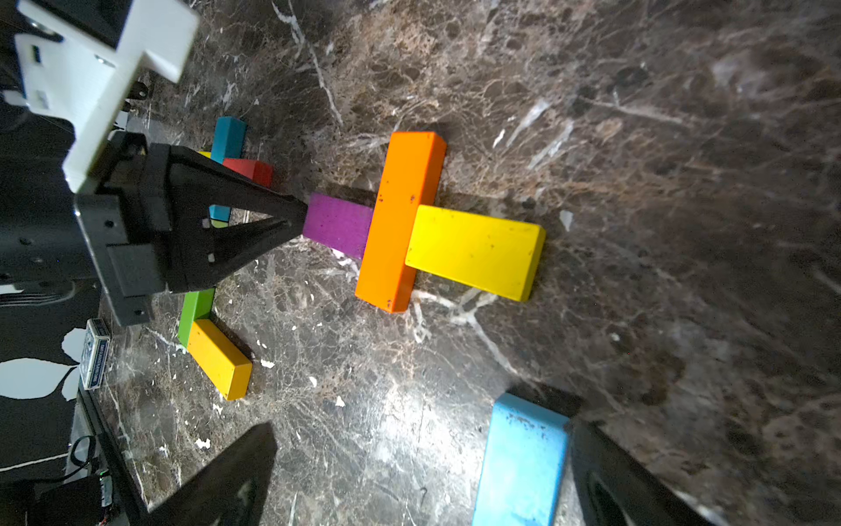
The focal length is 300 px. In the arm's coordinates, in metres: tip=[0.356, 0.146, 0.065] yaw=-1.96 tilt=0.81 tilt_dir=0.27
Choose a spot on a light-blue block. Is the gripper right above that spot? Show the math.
Light-blue block: pixel (524, 459)
Where the gripper would land: (480, 399)
Offset right in the image ≈ 0.023 m
Offset up in the image ≈ -0.014 m
Image right, in the arm's axes = (cos(yaw), sin(yaw)) = (cos(-1.96), sin(-1.96)) = (-0.379, -0.925)
Image up, in the arm's axes = (-sin(yaw), cos(yaw)) = (0.925, -0.379)
Move = offset right · image right + offset up · image up = 0.023 · (-0.379, -0.925) + (-0.014) · (0.925, -0.379) = (-0.022, -0.016) m
Target = tip + move = (0.356, 0.146) + (-0.022, -0.016) = (0.334, 0.130) m
Distance to move = √((-0.022)² + (-0.016)²) = 0.027 m
Lined up (within 0.02 m)? 0.027 ≥ 0.02, so no
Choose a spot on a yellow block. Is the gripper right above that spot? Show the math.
Yellow block: pixel (473, 250)
Where the gripper would land: (480, 399)
Offset right in the image ≈ 0.006 m (measured in the arm's xy plane; from this camera angle, the point appears left of the landing spot)
Offset up in the image ≈ 0.064 m
Image right, in the arm's axes = (cos(yaw), sin(yaw)) = (cos(-1.96), sin(-1.96)) = (-0.379, -0.925)
Image up, in the arm's axes = (-sin(yaw), cos(yaw)) = (0.925, -0.379)
Move = offset right · image right + offset up · image up = 0.006 · (-0.379, -0.925) + 0.064 · (0.925, -0.379) = (0.057, -0.030) m
Target = tip + move = (0.356, 0.146) + (0.057, -0.030) = (0.413, 0.116) m
Distance to move = √(0.057² + (-0.030)²) = 0.064 m
Lined up (within 0.02 m)? 0.064 ≥ 0.02, so no
